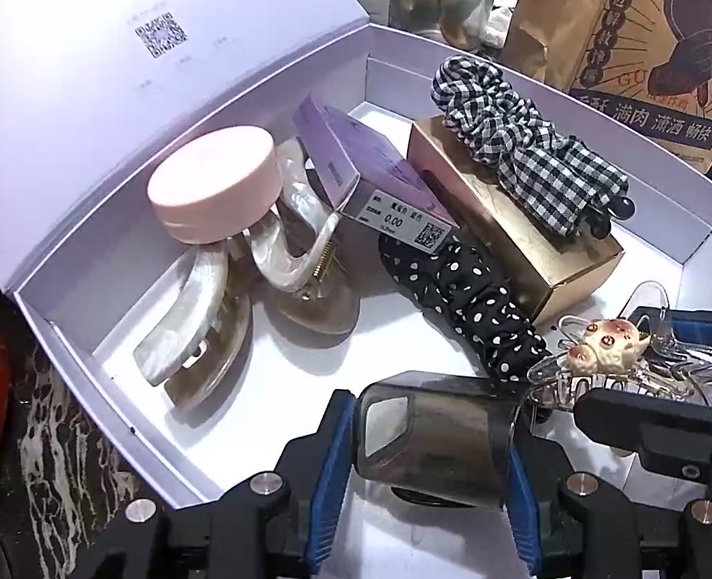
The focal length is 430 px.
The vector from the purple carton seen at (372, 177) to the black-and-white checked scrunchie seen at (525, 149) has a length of 5.7 cm.
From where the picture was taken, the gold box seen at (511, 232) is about 14.7 cm away.
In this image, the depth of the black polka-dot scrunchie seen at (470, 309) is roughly 15.1 cm.
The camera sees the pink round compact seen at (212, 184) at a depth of 13.3 cm.
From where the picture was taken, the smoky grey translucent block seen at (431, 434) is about 10.2 cm away.
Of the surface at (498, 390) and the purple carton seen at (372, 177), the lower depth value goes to the surface at (498, 390).
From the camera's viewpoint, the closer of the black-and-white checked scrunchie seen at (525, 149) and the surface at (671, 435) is the surface at (671, 435).
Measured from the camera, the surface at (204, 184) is 13.4 cm away.
